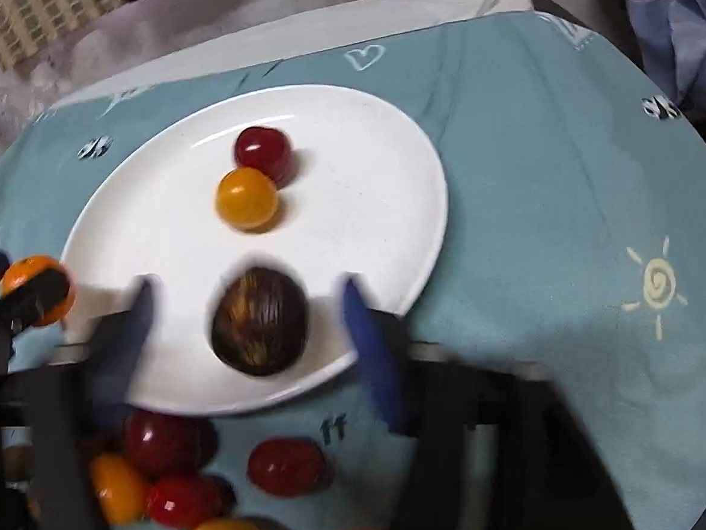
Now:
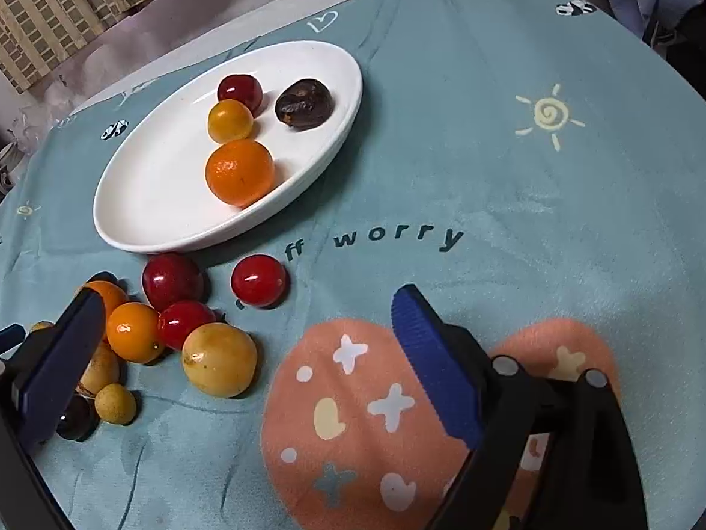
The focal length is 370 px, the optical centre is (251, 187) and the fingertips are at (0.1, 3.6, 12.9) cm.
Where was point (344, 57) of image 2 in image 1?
[408, 128]
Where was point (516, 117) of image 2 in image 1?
[624, 277]
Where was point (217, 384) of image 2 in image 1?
out of view
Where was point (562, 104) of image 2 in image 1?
[670, 270]
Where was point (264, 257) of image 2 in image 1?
[293, 442]
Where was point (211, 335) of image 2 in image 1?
out of view
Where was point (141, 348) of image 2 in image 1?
[126, 516]
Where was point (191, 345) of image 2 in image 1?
out of view
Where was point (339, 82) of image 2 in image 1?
[402, 163]
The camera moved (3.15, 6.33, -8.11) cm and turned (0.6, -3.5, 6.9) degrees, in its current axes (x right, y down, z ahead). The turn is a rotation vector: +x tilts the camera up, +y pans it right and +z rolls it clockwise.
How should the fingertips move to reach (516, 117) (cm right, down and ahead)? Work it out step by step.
In image 1: (624, 277)
Lens distortion: too large to triangulate
Depth ~ 16.9 cm
Right of the camera ~ 15.2 cm
Down from the camera ~ -4.0 cm
Offset = (right, down, depth) - fingertips = (15.2, -4.0, 16.9) - (0.1, 3.6, 12.9) = (15.1, -7.6, 4.0) cm
Between the fingers? no
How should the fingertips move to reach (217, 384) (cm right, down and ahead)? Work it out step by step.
In image 1: out of view, so can't triangulate
Depth ~ 15.3 cm
Right of the camera ~ -1.6 cm
Down from the camera ~ 9.1 cm
Offset = (right, down, depth) - fingertips = (-1.6, 9.1, 15.3) - (0.1, 3.6, 12.9) = (-1.7, 5.5, 2.4) cm
Between the fingers? no
